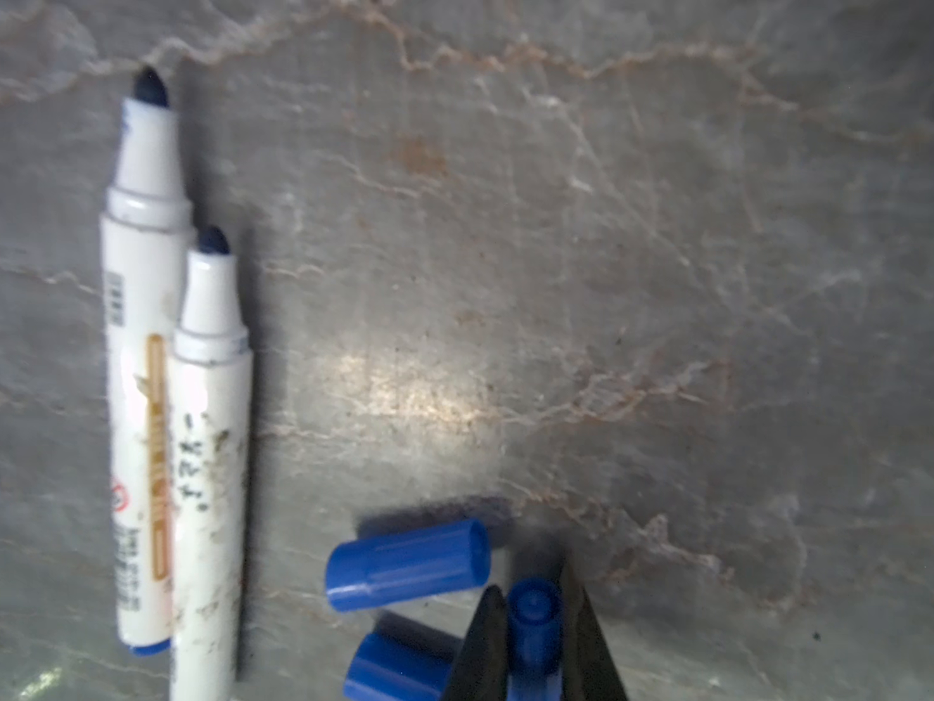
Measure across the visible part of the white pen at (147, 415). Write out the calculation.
True size ~ 12.4 cm
Endpoints: (147, 67), (147, 654)
Size in pixels = 654 - 67 = 587 px
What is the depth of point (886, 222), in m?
0.069
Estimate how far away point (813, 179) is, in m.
0.069
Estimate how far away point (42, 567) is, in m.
0.124
